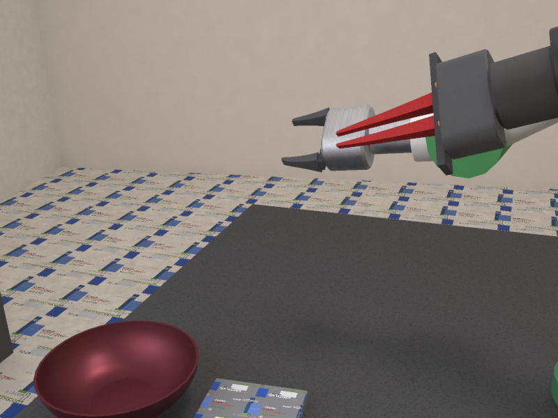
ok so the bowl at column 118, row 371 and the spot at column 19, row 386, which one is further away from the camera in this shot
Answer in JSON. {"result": "spot at column 19, row 386"}
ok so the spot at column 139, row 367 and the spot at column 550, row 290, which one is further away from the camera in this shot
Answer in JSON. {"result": "spot at column 550, row 290"}
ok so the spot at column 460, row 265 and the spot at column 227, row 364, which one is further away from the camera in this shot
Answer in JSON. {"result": "spot at column 460, row 265"}
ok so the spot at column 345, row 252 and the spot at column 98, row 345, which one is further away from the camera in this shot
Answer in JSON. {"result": "spot at column 345, row 252"}
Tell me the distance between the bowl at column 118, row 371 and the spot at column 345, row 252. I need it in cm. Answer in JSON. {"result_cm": 48}
